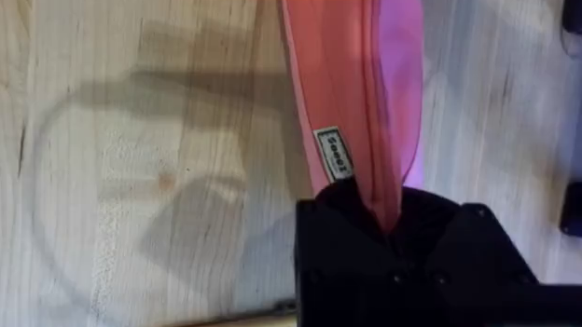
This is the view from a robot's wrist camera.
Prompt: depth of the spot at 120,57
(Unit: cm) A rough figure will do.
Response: roughly 21cm

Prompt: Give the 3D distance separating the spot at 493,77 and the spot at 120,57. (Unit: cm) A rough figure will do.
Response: roughly 27cm

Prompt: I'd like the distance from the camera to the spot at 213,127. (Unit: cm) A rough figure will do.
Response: roughly 23cm

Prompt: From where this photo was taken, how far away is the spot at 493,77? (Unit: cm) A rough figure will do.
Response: roughly 27cm

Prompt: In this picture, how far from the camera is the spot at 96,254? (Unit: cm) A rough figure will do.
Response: roughly 22cm

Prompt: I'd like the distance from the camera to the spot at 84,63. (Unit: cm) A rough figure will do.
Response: roughly 21cm

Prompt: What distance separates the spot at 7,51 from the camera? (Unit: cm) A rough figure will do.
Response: roughly 20cm

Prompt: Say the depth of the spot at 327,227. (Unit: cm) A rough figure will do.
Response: roughly 14cm

